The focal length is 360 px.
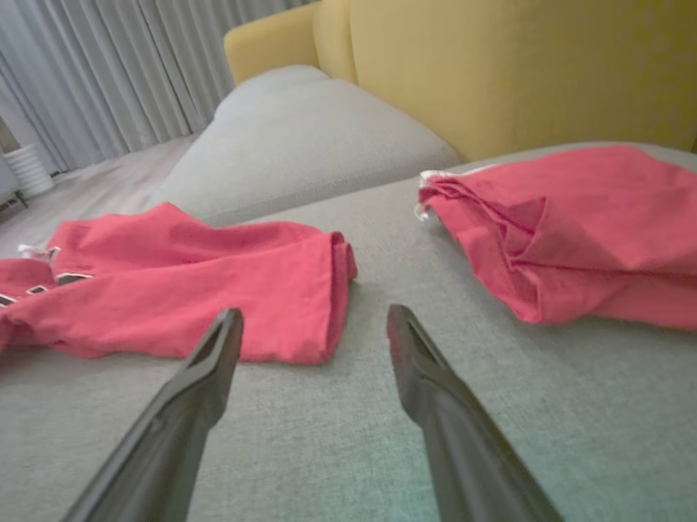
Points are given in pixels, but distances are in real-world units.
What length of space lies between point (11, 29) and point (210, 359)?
4.223 meters

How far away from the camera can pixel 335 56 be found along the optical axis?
163.4cm

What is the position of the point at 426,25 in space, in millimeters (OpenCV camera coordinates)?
(134, -410, 664)

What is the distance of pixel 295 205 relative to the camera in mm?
534

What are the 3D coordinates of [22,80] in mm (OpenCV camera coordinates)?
(-2806, -1586, 2838)

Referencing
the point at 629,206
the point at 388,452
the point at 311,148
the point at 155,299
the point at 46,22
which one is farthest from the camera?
the point at 46,22

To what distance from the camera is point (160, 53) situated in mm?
2986

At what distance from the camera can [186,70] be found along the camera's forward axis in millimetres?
3089

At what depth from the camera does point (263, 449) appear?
0.143 meters

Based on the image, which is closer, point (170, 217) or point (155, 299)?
point (155, 299)

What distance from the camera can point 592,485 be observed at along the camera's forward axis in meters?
0.121

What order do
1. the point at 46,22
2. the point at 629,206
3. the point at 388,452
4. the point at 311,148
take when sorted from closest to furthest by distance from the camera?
the point at 388,452
the point at 629,206
the point at 311,148
the point at 46,22

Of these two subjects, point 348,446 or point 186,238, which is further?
point 186,238

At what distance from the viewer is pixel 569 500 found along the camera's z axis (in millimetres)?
118

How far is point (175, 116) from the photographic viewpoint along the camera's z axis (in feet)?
10.605

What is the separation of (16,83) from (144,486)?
4286mm

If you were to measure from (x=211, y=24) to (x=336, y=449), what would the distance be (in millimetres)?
3676

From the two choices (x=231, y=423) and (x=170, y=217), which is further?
(x=170, y=217)

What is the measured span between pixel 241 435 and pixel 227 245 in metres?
0.139

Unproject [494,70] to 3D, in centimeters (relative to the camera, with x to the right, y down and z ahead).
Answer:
(18.9, -24.9, 50.4)

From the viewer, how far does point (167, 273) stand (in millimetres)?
215

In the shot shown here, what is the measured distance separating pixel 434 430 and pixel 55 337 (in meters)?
0.246

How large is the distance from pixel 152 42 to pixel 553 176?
12.118 ft
